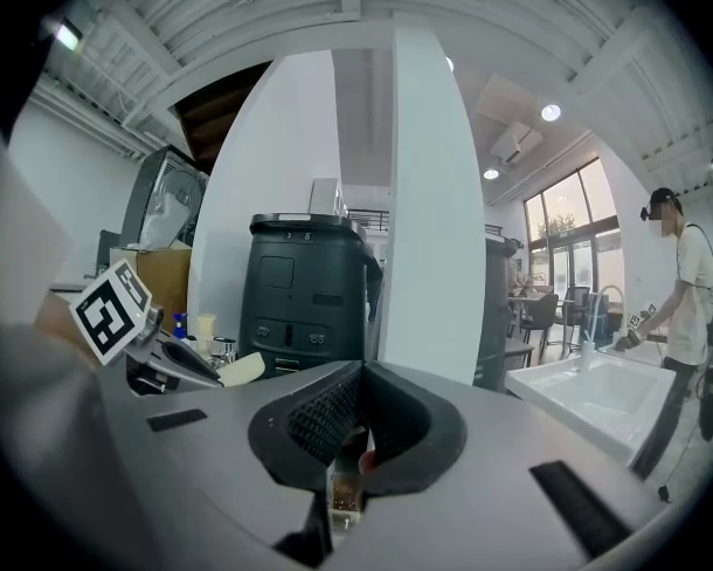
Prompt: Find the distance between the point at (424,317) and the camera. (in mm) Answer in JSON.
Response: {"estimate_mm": 341}

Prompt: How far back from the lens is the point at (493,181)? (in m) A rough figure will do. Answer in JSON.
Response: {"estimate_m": 4.09}

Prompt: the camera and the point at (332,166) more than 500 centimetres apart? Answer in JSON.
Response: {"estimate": false}

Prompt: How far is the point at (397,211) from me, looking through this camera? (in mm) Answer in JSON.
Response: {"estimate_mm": 343}

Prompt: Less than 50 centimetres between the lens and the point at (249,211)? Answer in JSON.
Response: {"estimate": false}

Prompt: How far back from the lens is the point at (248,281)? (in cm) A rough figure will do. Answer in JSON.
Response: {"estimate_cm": 72}

